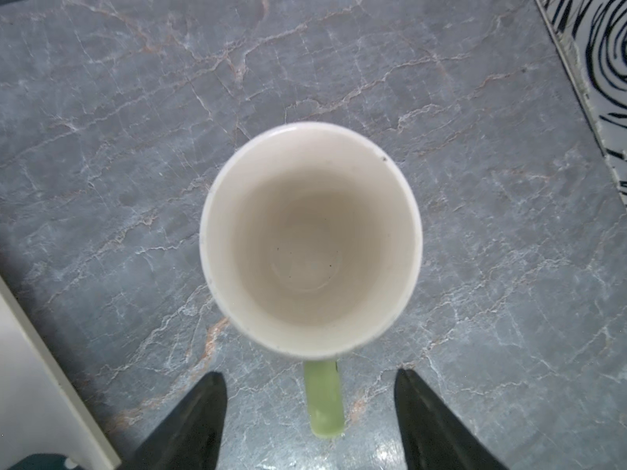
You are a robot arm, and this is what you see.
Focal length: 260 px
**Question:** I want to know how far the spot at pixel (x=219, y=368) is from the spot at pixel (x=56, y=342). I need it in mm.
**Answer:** 116

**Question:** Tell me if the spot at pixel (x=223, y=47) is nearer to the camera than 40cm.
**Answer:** yep

